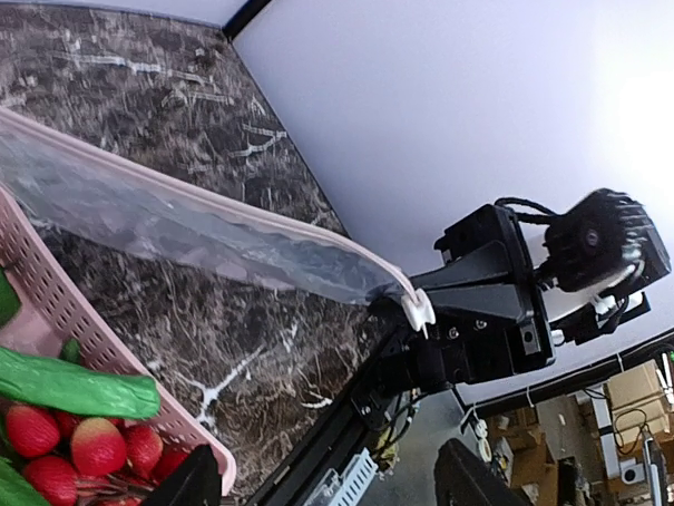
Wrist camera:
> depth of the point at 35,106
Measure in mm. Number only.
313
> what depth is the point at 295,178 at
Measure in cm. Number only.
65.7
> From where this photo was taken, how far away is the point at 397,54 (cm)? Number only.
64.1
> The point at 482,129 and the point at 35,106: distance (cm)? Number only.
66.9
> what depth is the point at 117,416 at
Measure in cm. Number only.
20.4
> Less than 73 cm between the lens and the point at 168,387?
Yes
